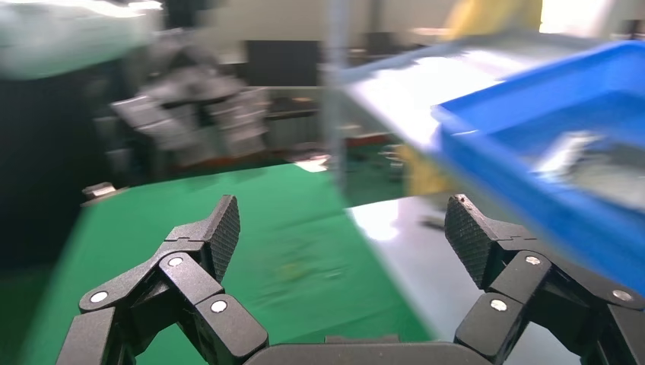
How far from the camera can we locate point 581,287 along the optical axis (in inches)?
3.51

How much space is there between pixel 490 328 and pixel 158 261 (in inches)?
3.65

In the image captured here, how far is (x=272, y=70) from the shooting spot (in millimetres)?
2214

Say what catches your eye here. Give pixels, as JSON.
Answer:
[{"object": "tray", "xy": [548, 144]}]

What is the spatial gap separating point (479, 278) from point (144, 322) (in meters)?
0.112

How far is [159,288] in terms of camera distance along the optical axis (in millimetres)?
95

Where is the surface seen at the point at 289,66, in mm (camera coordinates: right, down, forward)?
(-234, -793, 2195)

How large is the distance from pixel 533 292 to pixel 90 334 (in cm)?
10.7

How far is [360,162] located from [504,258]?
7.573 ft

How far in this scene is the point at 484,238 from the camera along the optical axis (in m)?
0.118

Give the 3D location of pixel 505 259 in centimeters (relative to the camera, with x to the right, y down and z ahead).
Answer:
(6.0, 2.4, 11.0)

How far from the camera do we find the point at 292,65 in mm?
2190

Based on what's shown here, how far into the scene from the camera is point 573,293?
0.091 m

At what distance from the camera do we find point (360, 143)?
2632mm

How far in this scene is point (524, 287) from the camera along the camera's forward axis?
0.280 feet
